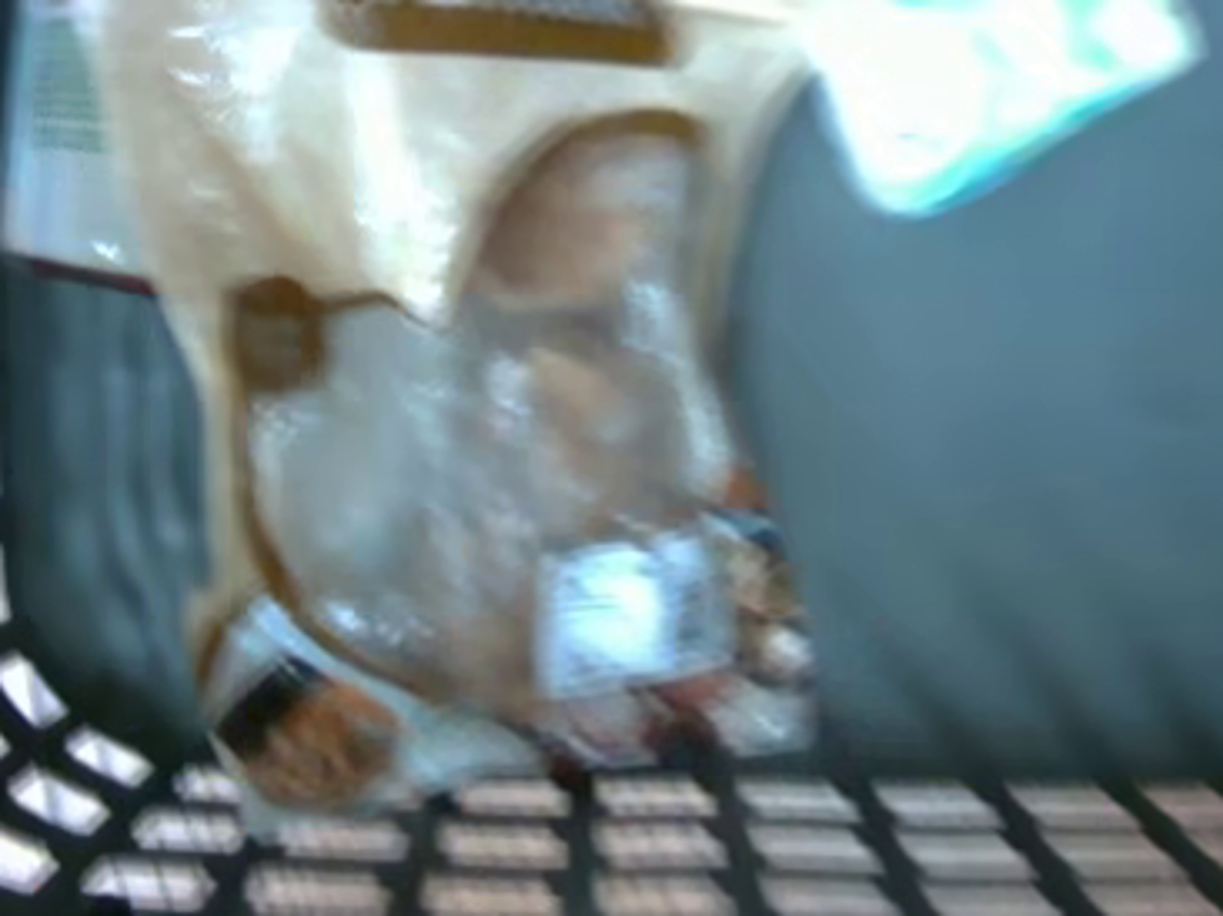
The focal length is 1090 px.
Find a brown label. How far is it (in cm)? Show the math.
Location: (576, 21)
Endpoints: (329, 18), (663, 18)
Size in the image = 663 - 329 = 334 px
Actual size: about 6.7 cm
Depth = focal length * actual size / size in the image = 1090 * 6.7 / 334 = 21.9 cm
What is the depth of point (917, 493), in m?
0.296
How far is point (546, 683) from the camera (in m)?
0.268
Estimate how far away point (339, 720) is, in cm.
25.6
